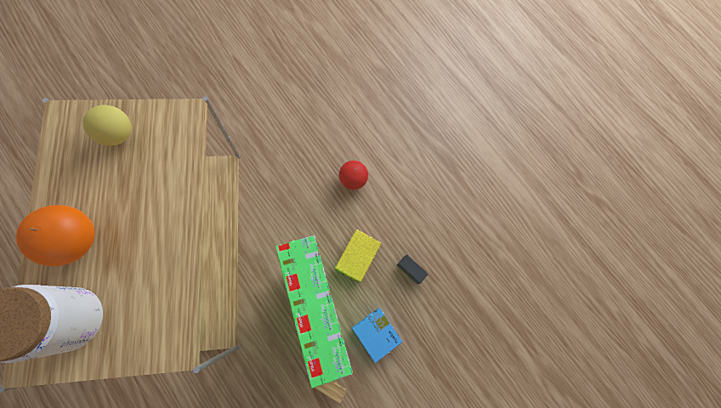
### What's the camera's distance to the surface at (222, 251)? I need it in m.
0.789

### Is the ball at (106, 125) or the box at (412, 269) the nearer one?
ball

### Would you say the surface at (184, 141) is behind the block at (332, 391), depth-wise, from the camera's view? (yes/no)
no

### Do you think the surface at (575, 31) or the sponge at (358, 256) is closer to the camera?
sponge at (358, 256)

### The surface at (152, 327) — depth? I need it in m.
0.513

